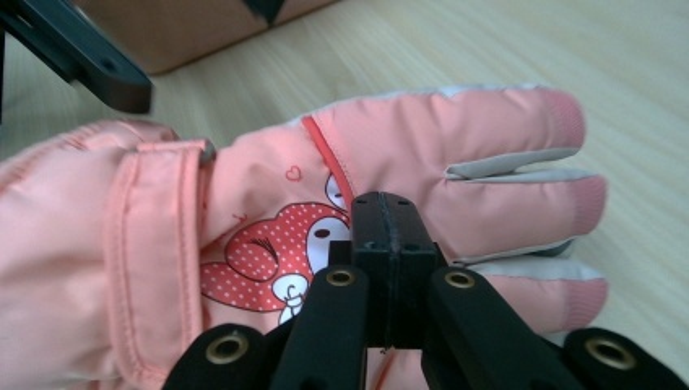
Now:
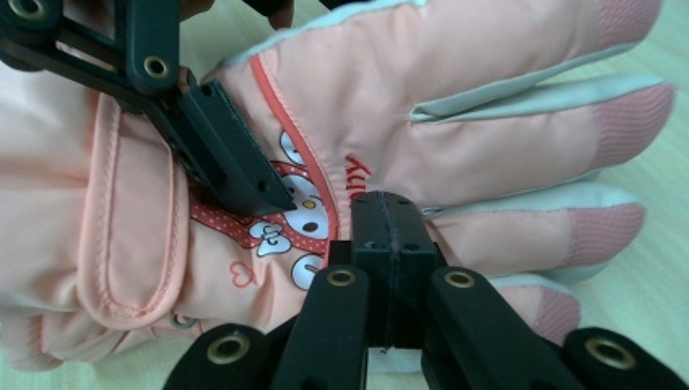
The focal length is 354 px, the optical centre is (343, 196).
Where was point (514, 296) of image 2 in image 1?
hidden
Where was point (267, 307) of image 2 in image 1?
hidden
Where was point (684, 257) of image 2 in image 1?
[649, 324]
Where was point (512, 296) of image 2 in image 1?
hidden
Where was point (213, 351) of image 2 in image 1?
on the gripper
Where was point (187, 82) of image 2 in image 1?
moved
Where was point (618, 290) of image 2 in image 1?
hidden
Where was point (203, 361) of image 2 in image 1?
on the gripper
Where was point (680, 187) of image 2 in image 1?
[642, 261]
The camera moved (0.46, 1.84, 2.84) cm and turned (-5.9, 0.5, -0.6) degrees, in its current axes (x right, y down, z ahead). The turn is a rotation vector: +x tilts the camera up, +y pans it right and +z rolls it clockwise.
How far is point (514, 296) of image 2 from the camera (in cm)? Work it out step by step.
In image 1: hidden, so can't triangulate
Depth ≈ 10.2 cm
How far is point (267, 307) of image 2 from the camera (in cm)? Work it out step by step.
In image 1: hidden, so can't triangulate
Depth ≈ 10.6 cm
